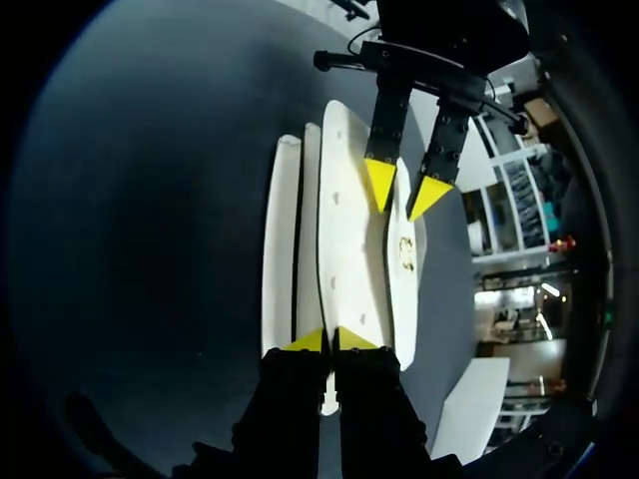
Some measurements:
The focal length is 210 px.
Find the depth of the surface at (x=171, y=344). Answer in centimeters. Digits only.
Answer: 9.0
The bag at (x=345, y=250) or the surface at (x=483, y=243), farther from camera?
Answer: surface at (x=483, y=243)
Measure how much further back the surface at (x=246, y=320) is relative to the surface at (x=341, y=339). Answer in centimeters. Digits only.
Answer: 3.4
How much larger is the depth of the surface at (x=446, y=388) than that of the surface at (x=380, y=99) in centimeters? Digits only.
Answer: 24.4
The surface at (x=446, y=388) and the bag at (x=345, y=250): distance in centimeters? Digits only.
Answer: 47.6
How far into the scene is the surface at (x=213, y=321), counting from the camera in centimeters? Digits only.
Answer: 11.2
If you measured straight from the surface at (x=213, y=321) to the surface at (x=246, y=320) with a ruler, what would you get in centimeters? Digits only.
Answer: 2.3
